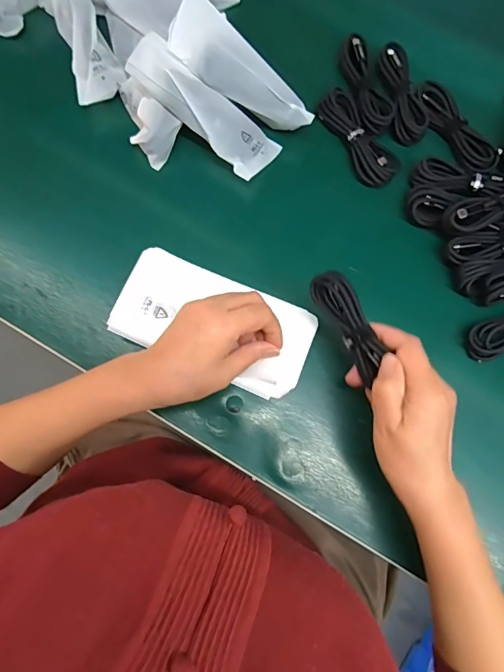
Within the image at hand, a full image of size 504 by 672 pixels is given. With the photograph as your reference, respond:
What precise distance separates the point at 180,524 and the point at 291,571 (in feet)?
0.234

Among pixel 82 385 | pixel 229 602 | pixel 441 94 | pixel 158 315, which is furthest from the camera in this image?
pixel 441 94

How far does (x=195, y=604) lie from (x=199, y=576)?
0.013m

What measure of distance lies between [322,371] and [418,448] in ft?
0.414

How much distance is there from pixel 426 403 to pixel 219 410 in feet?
0.590

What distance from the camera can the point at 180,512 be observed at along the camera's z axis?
243 millimetres

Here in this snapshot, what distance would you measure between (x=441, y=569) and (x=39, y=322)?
39.1 centimetres

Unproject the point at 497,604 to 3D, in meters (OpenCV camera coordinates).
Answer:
(0.176, 0.193, 0.298)

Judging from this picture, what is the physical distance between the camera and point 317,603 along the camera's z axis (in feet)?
0.757

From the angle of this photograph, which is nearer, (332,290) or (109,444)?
(332,290)

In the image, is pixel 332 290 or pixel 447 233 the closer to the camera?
pixel 332 290

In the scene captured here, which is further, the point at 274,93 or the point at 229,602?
the point at 274,93

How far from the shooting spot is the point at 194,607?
20.5 cm

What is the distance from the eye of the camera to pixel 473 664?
0.288 meters

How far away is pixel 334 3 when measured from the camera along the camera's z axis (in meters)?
0.536

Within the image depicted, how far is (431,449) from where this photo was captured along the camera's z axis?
0.941ft

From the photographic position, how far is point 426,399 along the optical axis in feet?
0.939

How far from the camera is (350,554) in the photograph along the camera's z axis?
0.447 metres

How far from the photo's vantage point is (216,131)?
15.71 inches

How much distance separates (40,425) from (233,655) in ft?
0.655

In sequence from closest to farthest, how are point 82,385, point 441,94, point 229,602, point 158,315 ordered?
point 229,602, point 82,385, point 158,315, point 441,94

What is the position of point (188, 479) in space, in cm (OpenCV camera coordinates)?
(-5.7, 12.8, 37.1)

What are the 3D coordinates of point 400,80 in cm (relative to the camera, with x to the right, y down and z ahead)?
(15.3, -26.4, 42.9)
